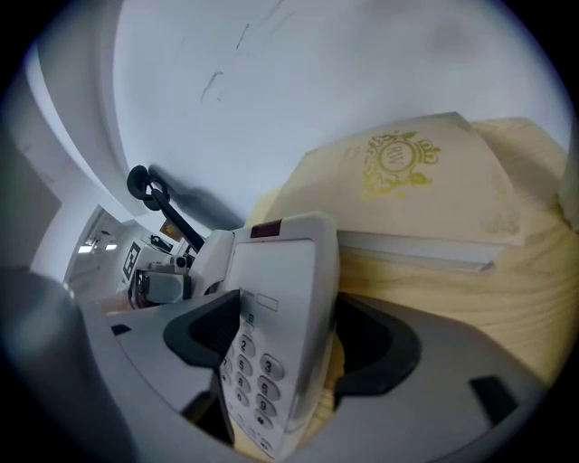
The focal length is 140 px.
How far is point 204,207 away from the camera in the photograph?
0.603 meters

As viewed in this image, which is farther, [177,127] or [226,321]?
[177,127]

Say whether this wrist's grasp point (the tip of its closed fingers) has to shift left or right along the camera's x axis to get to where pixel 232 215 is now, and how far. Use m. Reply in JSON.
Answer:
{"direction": "left", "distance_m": 0.244}

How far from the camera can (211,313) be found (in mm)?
56

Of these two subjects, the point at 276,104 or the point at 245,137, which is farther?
the point at 245,137

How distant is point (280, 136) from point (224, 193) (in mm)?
312

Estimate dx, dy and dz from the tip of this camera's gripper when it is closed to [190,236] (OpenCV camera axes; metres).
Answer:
(-0.342, -0.024, 0.319)

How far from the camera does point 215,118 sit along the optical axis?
0.215 meters

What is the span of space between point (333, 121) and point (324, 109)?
0.023m

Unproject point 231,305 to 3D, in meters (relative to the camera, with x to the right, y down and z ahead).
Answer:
(-0.037, 0.050, 0.077)

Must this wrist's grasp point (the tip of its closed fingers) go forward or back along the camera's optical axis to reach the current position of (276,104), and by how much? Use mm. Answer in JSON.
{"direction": "forward", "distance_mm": 69}

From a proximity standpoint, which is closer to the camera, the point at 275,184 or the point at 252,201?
the point at 275,184

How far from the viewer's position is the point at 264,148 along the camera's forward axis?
0.847 feet

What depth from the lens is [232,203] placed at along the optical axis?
48.9 cm

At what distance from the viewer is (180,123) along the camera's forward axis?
0.764 feet

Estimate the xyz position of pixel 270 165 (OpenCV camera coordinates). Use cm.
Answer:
(-4.2, -14.3, 29.2)

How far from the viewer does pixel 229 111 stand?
0.655ft

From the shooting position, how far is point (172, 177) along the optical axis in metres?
0.463

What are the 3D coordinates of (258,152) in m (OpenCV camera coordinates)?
(-0.065, -0.165, 0.271)

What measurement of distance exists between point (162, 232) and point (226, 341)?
1.537 meters

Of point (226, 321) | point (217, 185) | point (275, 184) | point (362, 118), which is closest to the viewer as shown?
point (226, 321)

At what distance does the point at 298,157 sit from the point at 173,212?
1.453 feet

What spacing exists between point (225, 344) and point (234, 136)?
332mm

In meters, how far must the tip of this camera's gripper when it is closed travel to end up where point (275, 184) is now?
0.287

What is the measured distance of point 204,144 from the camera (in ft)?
0.926

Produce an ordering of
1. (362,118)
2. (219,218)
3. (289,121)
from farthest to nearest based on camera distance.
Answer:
1. (219,218)
2. (289,121)
3. (362,118)

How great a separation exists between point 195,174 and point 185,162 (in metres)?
0.057
